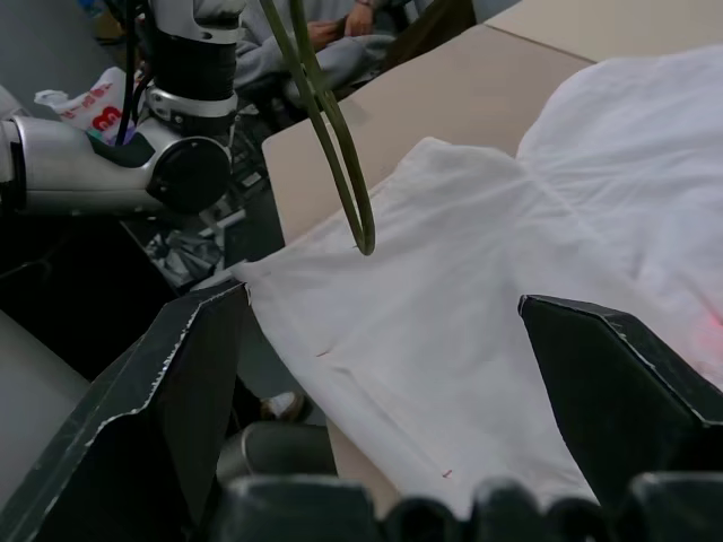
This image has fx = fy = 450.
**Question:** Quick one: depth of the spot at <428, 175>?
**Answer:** Judging by eye, the spot at <428, 175> is 0.42 m from the camera.

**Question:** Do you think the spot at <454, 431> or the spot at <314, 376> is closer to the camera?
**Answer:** In this photo, of the spot at <454, 431> and the spot at <314, 376>, the one closer to the camera is the spot at <454, 431>.

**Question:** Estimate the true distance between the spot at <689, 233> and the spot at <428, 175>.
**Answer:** The 3D distance between the spot at <689, 233> and the spot at <428, 175> comes to 0.21 m.

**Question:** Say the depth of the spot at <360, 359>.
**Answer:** From the lens, the spot at <360, 359> is about 0.31 m away.

